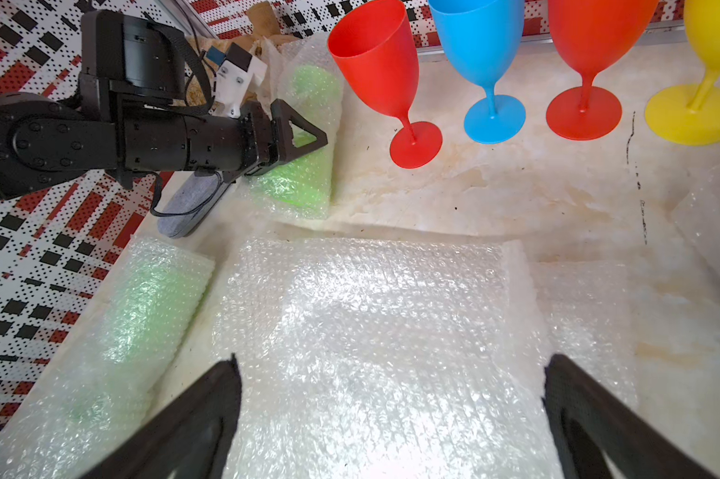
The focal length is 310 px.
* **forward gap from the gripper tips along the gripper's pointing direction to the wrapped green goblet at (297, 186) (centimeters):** 29.8
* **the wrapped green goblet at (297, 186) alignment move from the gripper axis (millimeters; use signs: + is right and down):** (-114, 65)
